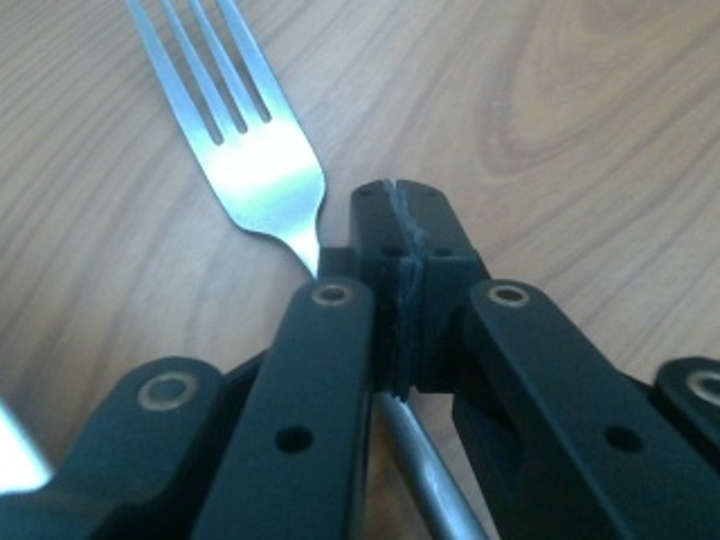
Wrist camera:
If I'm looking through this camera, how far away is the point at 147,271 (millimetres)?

106 millimetres.

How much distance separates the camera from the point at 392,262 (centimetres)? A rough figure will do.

8 centimetres.

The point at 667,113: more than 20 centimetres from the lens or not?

No.

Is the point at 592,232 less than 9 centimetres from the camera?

No.

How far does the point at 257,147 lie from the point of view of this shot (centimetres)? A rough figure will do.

11 centimetres.

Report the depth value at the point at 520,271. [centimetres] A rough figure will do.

12 centimetres.

